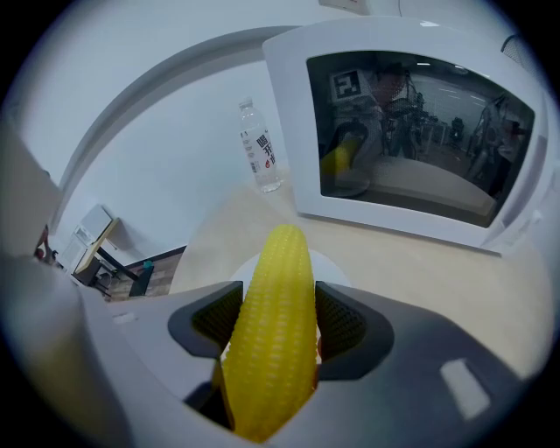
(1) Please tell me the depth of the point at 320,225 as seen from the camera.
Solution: 22 cm
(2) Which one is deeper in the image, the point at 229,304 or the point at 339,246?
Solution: the point at 339,246
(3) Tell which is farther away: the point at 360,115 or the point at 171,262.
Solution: the point at 171,262
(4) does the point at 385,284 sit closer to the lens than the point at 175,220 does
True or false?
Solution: true
